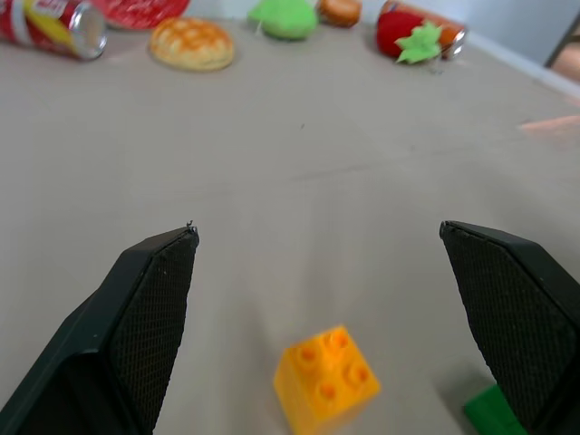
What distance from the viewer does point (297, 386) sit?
0.147 m

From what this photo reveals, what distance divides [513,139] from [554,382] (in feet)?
1.477

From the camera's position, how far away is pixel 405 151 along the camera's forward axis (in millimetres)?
363

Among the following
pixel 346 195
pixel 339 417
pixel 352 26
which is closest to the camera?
pixel 339 417

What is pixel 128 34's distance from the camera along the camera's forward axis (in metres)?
0.467

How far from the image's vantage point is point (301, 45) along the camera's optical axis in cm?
54.6

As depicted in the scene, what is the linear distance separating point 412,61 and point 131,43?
39.7 cm

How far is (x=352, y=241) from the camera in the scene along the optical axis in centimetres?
25.7

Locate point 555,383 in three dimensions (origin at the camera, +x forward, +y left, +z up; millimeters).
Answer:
(61, -45, -29)

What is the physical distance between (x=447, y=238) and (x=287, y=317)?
0.406 feet

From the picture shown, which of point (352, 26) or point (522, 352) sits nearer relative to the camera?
point (522, 352)

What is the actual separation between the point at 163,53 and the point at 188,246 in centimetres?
39.3

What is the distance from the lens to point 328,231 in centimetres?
26.1

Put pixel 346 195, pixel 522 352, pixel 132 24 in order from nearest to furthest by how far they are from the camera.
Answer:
pixel 522 352, pixel 346 195, pixel 132 24

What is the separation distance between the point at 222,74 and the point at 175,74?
5.4 centimetres

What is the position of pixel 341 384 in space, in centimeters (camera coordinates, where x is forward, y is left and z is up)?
(14.3, -2.0, -6.8)

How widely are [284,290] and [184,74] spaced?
308 mm

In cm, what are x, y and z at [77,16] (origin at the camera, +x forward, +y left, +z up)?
(36.3, 22.0, 20.5)

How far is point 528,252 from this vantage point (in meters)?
0.074

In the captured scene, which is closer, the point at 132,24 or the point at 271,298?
the point at 271,298

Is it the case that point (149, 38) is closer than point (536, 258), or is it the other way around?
point (536, 258)

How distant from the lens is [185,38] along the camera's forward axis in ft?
1.342

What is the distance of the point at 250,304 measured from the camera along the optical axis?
8.11 inches
